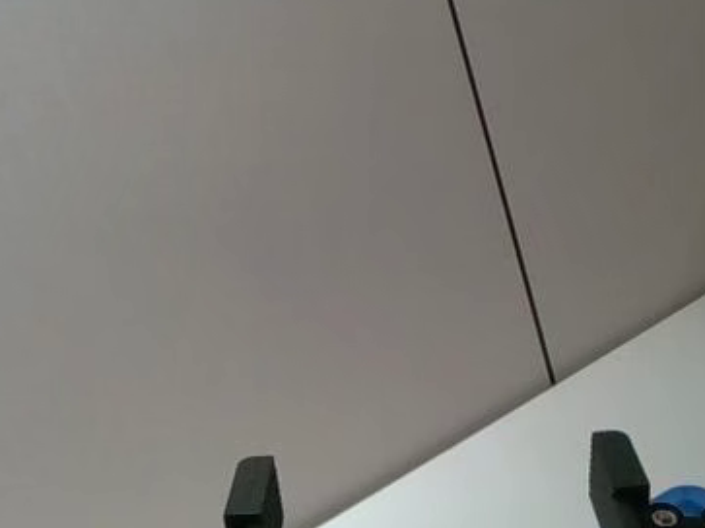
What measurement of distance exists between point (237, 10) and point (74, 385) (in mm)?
241

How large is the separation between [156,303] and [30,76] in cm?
14.7

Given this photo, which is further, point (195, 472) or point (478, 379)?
point (478, 379)

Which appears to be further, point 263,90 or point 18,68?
point 263,90

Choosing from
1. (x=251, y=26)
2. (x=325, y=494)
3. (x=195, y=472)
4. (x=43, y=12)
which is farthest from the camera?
(x=325, y=494)

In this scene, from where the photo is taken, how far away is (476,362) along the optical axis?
578 millimetres

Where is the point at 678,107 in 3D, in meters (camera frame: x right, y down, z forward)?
(0.267, -0.128, 0.601)

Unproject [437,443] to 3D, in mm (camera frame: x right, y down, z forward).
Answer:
(64, 133, 577)

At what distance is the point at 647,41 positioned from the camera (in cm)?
57.5

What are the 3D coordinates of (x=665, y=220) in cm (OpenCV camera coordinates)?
(26.2, -3.6, 62.2)

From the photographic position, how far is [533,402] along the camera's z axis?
585mm

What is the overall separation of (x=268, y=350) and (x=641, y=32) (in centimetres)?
37.1

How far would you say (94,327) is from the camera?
1.515 ft

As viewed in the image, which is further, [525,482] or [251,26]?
[525,482]

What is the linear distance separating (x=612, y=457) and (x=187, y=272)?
0.352m

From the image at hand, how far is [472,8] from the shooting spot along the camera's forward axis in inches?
20.28

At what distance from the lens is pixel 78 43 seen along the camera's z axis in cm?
42.7

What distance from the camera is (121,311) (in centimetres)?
46.6

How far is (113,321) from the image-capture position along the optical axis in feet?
1.528

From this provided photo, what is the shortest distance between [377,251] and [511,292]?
0.119 m

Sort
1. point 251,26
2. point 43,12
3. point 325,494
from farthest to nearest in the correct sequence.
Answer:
point 325,494 > point 251,26 > point 43,12

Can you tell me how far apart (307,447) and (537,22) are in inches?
13.40

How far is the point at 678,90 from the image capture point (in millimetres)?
597
